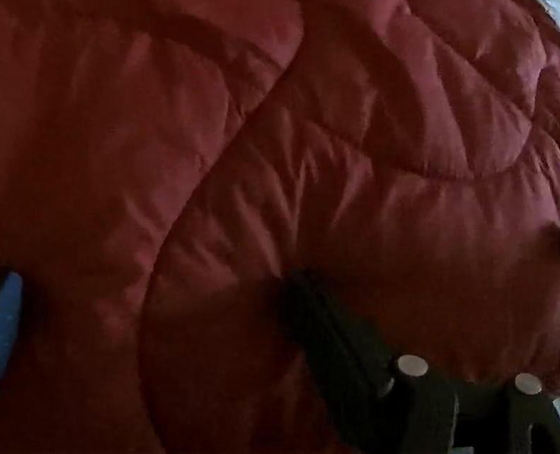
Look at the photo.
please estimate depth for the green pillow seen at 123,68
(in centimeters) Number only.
no green pillow in view
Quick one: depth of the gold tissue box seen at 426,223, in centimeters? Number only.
not in frame
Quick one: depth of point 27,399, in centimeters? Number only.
9
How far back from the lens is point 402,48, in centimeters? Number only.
16
